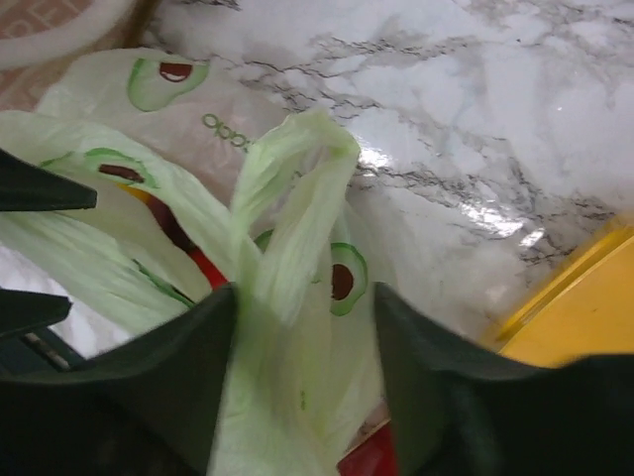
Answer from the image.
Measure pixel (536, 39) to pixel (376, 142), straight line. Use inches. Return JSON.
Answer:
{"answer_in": 5.1}
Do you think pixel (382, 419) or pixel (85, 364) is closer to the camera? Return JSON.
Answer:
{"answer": "pixel (85, 364)"}
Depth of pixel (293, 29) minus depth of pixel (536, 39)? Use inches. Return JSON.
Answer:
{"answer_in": 2.1}
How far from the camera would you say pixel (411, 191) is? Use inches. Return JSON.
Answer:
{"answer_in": 11.8}
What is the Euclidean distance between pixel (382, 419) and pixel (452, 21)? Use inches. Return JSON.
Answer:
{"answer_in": 12.1}
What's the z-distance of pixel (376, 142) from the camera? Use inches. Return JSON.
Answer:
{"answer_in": 12.0}
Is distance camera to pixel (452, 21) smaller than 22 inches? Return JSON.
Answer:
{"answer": true}
